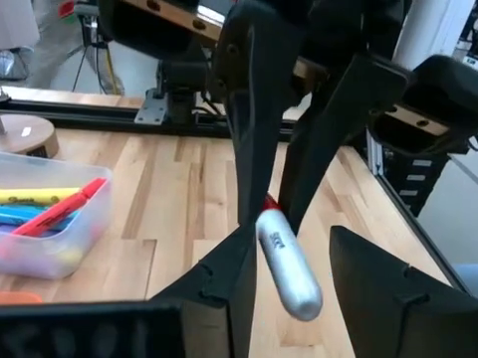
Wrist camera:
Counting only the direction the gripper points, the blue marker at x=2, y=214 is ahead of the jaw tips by 22 centimetres.
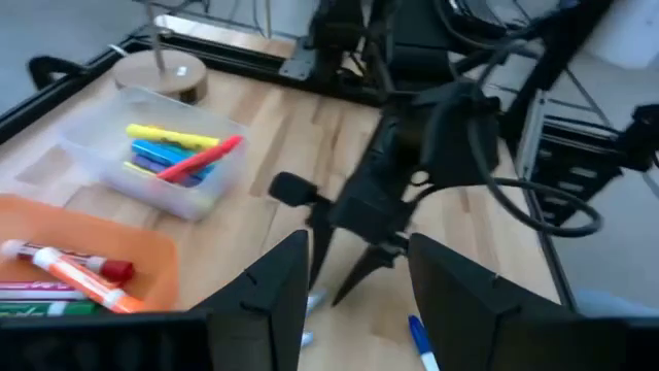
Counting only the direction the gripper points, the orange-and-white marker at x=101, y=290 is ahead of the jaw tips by 14 centimetres.
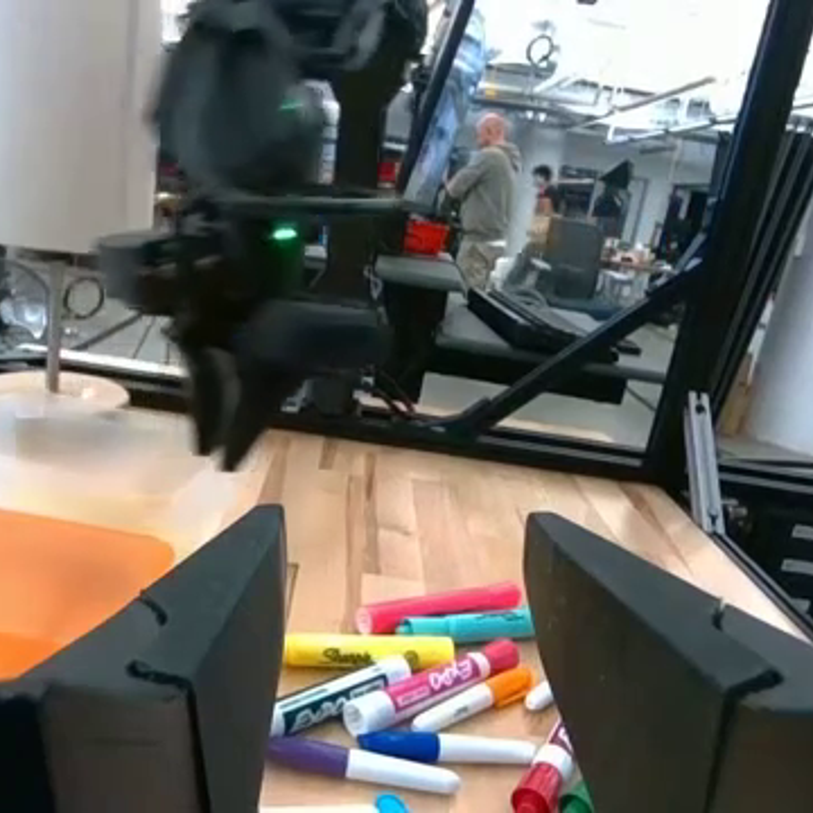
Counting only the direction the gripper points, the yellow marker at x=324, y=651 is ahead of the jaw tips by 22 centimetres.
